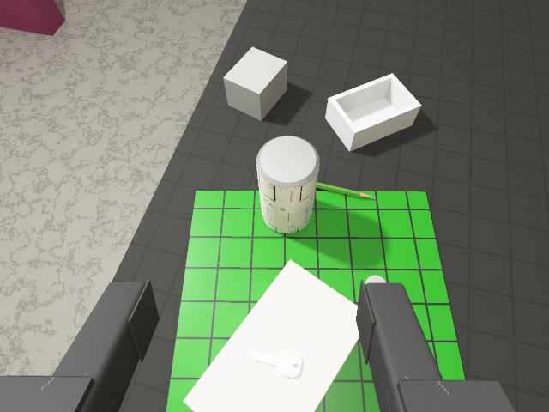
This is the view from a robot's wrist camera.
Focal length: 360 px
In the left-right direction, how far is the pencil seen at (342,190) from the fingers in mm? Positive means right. 91
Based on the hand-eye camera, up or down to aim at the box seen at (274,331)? down
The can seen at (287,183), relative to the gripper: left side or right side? right
